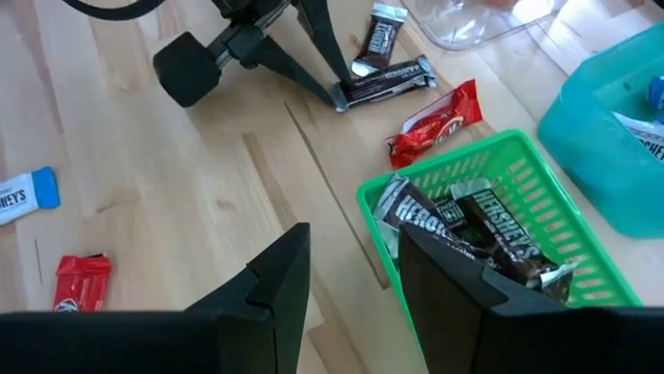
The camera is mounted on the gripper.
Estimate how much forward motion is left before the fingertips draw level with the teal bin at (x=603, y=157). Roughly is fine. About 12 centimeters
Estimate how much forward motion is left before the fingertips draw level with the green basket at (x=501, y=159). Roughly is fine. About 12 centimeters
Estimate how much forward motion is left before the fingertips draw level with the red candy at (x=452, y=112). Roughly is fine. About 16 centimeters
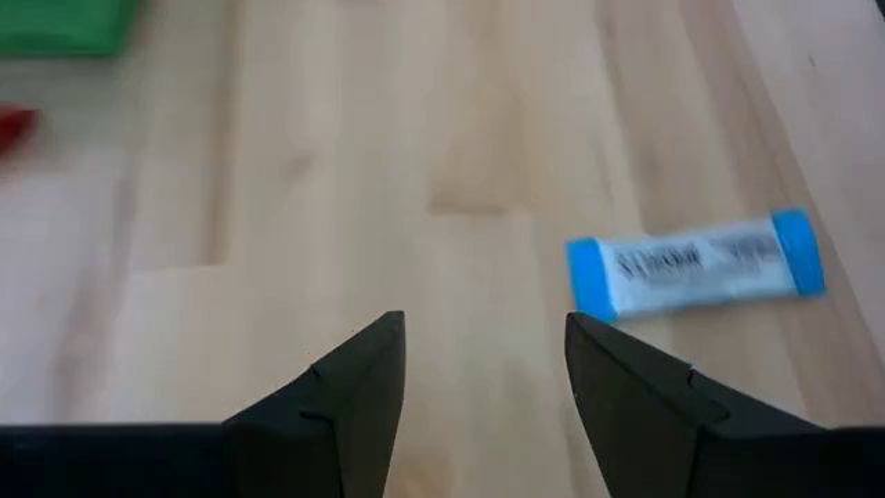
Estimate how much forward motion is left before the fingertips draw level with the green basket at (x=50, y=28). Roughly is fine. About 12 centimeters
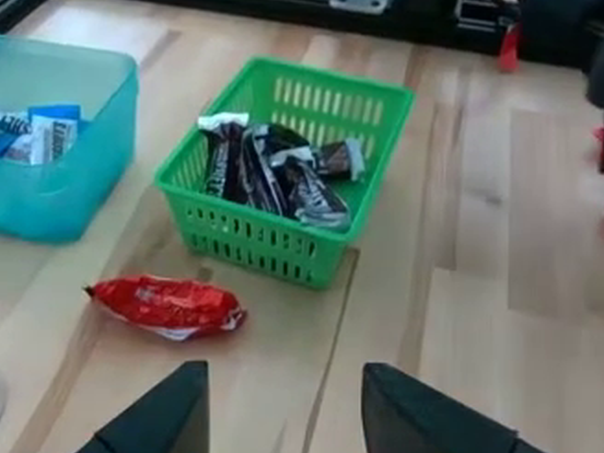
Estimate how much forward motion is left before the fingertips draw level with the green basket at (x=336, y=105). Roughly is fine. About 32 centimeters
